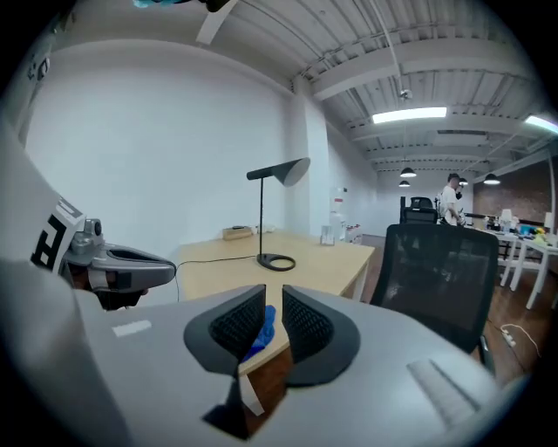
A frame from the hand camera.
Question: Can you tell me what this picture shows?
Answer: It shows a bright office-like room seen past a gripper's dark fingers, with a lamp on a light wooden table, a black chair, and a person standing in the background.

Question: Estimate how far from the lens the spot at pixel (308, 215) is. Answer in meters. Return JSON.
Answer: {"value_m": 1.52}

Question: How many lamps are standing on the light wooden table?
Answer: Just one

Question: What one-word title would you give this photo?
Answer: Workspace

Question: whats closer to the camera the spot at pixel (313, 286) or the point near (268, 326)
Return JSON.
Answer: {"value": "point near (268, 326)"}

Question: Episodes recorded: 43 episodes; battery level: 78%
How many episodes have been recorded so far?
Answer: So far, 43 episodes have been recorded.

